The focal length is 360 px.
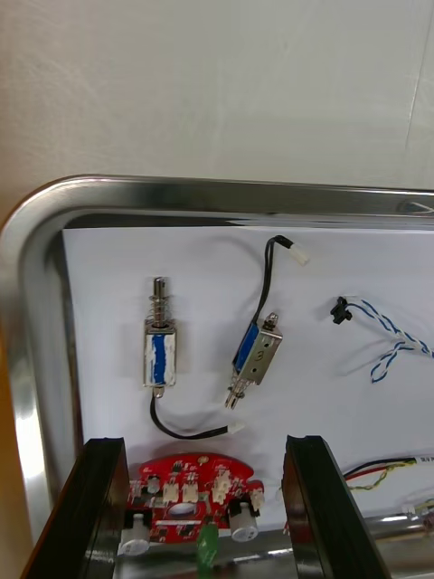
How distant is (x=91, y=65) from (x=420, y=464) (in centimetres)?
30.8

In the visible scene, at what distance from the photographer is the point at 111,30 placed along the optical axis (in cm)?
13.9

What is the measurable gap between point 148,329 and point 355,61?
15.5 cm

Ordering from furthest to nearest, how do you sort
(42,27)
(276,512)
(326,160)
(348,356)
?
(276,512)
(348,356)
(326,160)
(42,27)

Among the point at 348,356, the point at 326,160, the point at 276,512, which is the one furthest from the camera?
the point at 276,512

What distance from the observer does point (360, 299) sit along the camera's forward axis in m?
0.193

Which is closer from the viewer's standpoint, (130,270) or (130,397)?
(130,270)

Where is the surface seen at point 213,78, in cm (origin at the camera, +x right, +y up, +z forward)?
(0.2, 8.6, 15.1)

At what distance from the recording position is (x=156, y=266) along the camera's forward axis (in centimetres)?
16.7

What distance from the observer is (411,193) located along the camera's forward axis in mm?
148

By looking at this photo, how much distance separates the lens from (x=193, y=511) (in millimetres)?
217

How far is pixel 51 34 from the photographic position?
13.6cm

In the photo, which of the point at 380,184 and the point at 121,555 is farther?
the point at 121,555

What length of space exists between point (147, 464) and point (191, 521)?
0.064 meters

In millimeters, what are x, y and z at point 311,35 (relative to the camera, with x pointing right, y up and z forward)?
(45, 106, 152)

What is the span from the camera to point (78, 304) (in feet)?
0.547

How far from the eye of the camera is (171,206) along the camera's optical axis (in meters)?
0.134

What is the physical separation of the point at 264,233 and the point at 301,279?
3.2cm

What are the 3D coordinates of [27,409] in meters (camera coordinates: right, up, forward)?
(-0.077, -0.055, 0.151)

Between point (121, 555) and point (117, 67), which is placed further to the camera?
point (121, 555)

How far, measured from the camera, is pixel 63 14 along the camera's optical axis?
135 millimetres

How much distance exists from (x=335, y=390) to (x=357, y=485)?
0.279 ft

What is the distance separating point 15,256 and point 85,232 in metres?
0.033
